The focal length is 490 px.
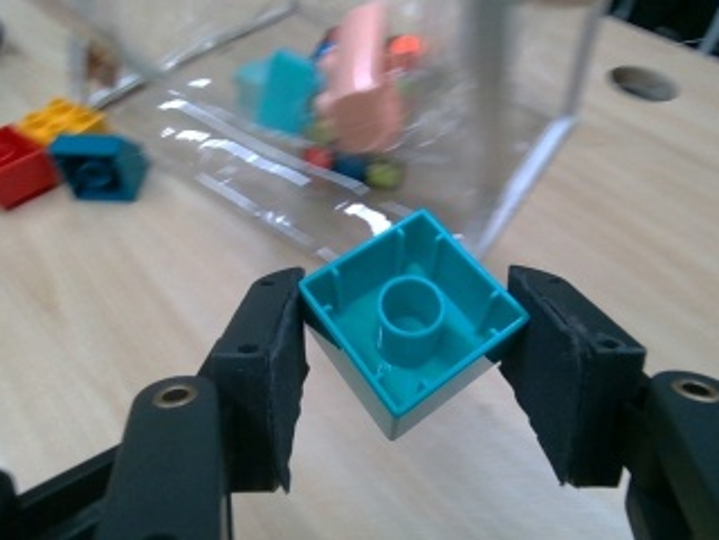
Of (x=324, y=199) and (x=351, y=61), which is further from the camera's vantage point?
(x=324, y=199)

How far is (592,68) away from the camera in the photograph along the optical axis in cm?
36.8

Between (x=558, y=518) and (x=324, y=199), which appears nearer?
(x=558, y=518)

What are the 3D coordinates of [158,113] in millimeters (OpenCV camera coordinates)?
(-123, -95, 299)

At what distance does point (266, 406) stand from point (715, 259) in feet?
0.874

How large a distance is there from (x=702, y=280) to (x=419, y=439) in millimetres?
169

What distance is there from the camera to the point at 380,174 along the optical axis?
0.864 ft

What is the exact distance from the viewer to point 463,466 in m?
0.177

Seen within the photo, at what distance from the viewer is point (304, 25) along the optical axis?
15.11 inches

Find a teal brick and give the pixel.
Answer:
[410,322]

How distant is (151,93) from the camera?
1.020ft

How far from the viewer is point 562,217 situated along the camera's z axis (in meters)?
0.262

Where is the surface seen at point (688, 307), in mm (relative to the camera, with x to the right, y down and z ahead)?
(156, 18, 228)

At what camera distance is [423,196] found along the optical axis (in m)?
0.266

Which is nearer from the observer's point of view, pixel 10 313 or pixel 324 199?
pixel 10 313

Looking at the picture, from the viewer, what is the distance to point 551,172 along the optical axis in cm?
28.6

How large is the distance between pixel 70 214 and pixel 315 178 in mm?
125

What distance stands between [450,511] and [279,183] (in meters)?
0.180
